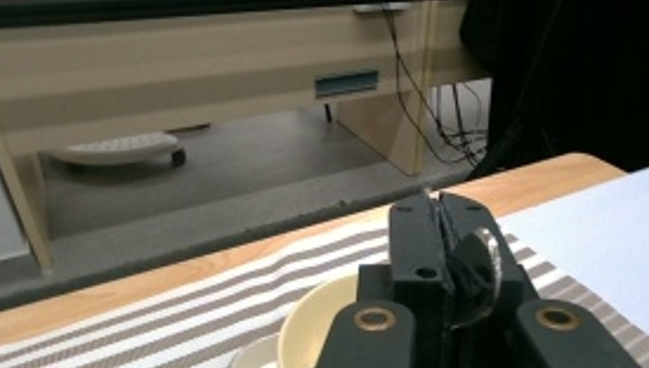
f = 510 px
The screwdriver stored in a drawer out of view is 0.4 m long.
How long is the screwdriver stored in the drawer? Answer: The screwdriver is 0.4 m long.
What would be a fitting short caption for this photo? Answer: Black gripper above a table setting
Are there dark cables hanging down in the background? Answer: Yes
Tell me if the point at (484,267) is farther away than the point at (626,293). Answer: nope
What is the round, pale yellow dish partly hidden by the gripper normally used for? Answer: Holding food
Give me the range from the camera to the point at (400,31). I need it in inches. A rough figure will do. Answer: around 61 in
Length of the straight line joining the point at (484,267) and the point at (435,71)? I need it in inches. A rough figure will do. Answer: around 66 in
